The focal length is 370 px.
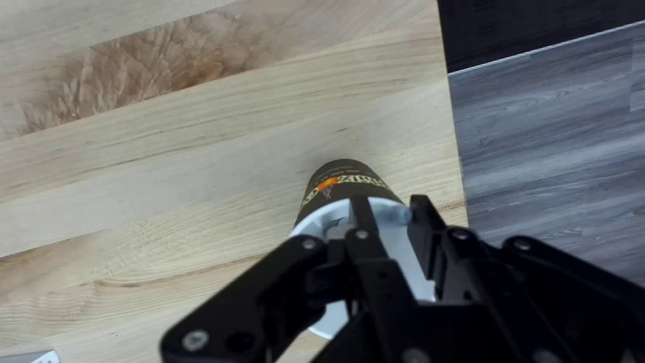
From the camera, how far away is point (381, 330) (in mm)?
76

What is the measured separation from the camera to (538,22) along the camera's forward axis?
108.1cm

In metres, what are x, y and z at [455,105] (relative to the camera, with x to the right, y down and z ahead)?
(0.412, -0.244, 1.168)

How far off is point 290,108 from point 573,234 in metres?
1.467

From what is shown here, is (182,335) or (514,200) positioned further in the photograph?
(514,200)

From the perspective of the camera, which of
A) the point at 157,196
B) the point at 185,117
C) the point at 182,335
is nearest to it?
the point at 182,335

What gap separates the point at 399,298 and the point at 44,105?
0.285 metres

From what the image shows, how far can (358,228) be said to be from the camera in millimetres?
131

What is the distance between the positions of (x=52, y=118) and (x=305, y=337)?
0.271 m

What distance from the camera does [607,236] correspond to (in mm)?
1372

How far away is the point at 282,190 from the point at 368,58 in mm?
117

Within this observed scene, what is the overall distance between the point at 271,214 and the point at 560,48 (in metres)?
1.189

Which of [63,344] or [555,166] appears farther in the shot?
[555,166]

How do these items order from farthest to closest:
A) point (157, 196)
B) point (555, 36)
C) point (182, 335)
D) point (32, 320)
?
1. point (555, 36)
2. point (32, 320)
3. point (157, 196)
4. point (182, 335)

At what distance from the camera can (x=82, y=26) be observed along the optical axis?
0.793 feet

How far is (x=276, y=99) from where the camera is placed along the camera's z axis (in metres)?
0.264

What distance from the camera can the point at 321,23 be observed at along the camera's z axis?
0.813 ft

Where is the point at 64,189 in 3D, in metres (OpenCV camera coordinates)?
(-0.199, 0.005, 0.282)

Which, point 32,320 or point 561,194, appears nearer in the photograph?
point 32,320

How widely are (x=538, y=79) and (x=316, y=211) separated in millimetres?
1218

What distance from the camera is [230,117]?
268mm

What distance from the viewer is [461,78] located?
1.138 metres

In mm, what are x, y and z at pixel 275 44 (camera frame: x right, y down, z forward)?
(-33, -94, 251)
